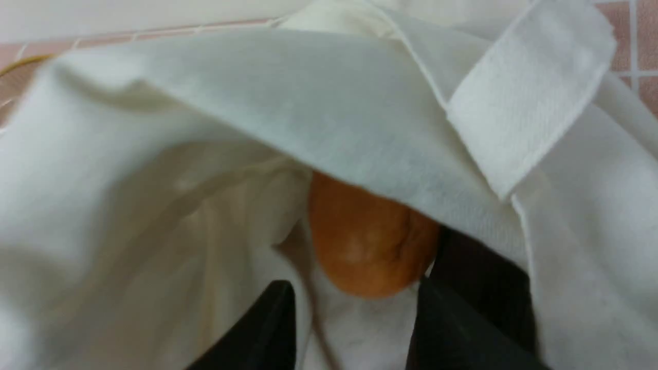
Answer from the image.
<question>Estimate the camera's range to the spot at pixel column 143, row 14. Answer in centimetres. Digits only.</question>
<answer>30.8</answer>
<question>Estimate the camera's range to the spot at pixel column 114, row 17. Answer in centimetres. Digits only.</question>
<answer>31.4</answer>
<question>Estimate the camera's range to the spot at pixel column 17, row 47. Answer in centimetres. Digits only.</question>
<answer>33.4</answer>
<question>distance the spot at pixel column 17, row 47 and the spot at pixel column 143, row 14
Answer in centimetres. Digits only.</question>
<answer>10.5</answer>
